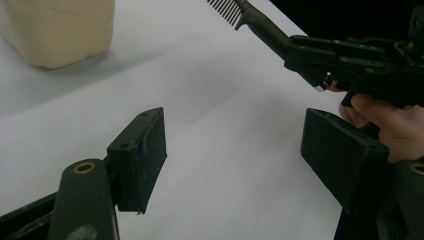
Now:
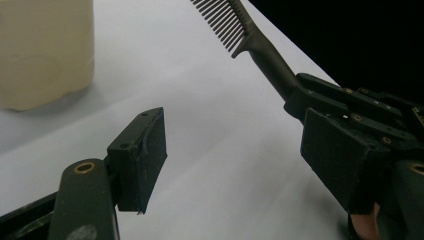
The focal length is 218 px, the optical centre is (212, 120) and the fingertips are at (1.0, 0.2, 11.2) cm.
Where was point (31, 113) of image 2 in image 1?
[59, 72]
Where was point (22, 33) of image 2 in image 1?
out of view
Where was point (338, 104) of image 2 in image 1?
[327, 52]
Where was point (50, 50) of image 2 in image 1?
[81, 7]
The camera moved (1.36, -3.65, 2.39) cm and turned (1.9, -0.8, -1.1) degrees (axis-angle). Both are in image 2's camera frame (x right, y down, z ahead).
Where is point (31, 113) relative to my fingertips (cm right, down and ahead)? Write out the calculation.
In image 1: (59, 72)
Lens distortion: small
Without the rotation = (59, 72) rotated by (-1.9, 0.8, 1.1) degrees = (65, 77)
Parallax in y = 77 - 113 = -36 px
Pixels from centre = 77 - 120 = -43 px
Depth = (focal length * move down - pixels from centre * move ahead) / parallax = (218 * (-3.65) - (-43) * 2.39) / (-36) = (-795.7 - (-102.77)) / (-36) = -692.93 / (-36) = 19.2 cm
Right of the camera ≈ -16.1 cm
Down from the camera ≈ -0.6 cm
From the fingertips = (right, down, depth) - fingertips = (-16.1, -0.6, 19.2) - (1.0, 0.2, 11.2) = (-17.1, -0.8, 8.0) cm
Would closing now pinch that exact spot? no
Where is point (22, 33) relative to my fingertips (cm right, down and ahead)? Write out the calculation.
In image 1: out of view, so can't triangulate
Depth by eye ≈ 12.9 cm
Right of the camera = (x - centre x) * depth / focal length = (22 - 212) * 12.9 / 218 = -11.2 cm
Down from the camera = (y - centre y) * depth / focal length = (33 - 120) * 12.9 / 218 = -5.1 cm
From the fingertips = (right, down, depth) - fingertips = (-11.2, -5.1, 12.9) - (1.0, 0.2, 11.2) = (-12.2, -5.3, 1.7) cm
Would closing now pinch that exact spot? no
